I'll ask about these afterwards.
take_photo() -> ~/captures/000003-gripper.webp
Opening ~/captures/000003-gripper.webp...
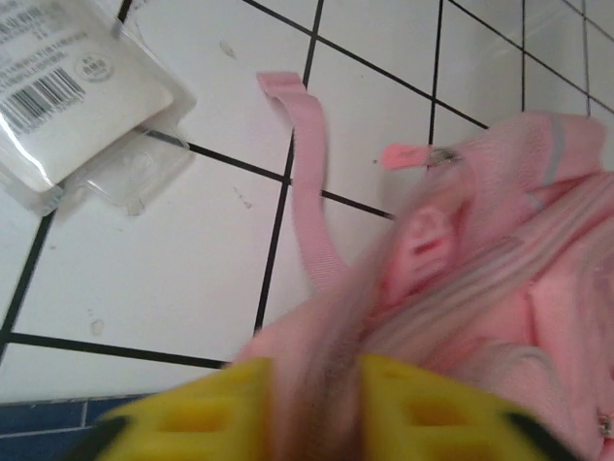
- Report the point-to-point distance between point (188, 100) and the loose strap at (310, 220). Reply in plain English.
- Point (188, 100) and the loose strap at (310, 220) sit about 89 millimeters from each other.
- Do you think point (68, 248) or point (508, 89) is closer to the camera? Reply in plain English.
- Of point (68, 248) and point (508, 89), the camera is closer to point (68, 248).
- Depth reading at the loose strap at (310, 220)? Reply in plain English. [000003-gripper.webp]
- The distance between the lens and the loose strap at (310, 220) is 214 millimeters.
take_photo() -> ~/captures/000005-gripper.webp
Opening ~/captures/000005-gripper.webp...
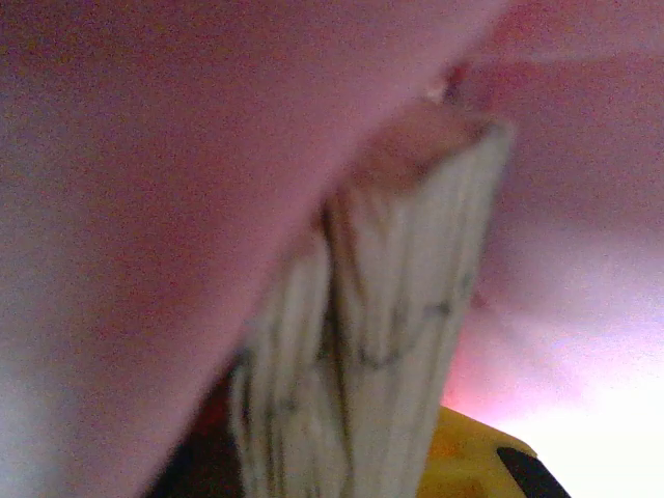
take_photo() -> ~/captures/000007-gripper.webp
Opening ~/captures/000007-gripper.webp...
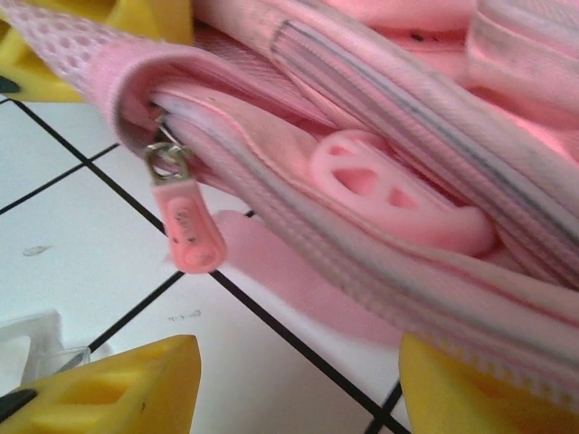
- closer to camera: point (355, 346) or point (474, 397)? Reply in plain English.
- Comparing point (355, 346) with point (474, 397), the nearer to the camera is point (474, 397).
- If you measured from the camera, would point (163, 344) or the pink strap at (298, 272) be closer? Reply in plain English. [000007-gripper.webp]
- Measured from the camera, the closer of point (163, 344) and the pink strap at (298, 272) is point (163, 344).
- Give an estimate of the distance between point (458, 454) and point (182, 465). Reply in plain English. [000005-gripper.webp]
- The vector from point (458, 454) to point (182, 465) has a length of 40 millimeters.
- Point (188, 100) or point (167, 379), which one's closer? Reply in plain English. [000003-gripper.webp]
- Of point (167, 379) and point (188, 100), the shallower in depth is point (167, 379).
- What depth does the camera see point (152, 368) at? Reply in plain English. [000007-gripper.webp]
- Point (152, 368) is at a depth of 72 millimeters.
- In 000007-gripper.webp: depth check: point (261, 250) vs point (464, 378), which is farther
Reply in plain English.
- Measured from the camera, the farther of point (261, 250) and point (464, 378) is point (261, 250).
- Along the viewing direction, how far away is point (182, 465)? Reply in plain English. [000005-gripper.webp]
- Looking through the camera, point (182, 465) is about 59 millimeters away.
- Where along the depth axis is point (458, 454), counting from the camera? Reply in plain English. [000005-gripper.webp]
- The distance between the lens and point (458, 454) is 61 millimeters.
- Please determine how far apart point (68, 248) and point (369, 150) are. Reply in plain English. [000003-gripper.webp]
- Point (369, 150) lies at a distance from point (68, 248) of about 172 millimeters.
